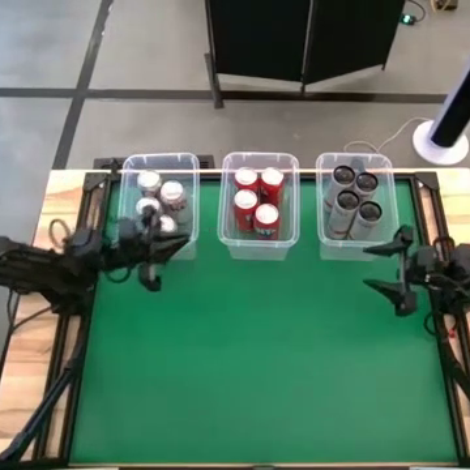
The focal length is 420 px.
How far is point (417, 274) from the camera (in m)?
0.831
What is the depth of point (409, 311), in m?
0.801
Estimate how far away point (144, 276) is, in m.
0.811
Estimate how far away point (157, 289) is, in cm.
85.3
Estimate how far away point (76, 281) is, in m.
0.867
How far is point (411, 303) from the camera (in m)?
0.802
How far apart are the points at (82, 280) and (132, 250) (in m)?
0.134
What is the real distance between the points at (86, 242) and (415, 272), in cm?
65.2
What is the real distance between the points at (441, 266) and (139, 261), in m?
0.621
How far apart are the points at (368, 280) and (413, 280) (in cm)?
8.9
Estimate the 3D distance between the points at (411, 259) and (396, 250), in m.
0.036
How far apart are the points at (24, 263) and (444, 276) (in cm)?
81.4
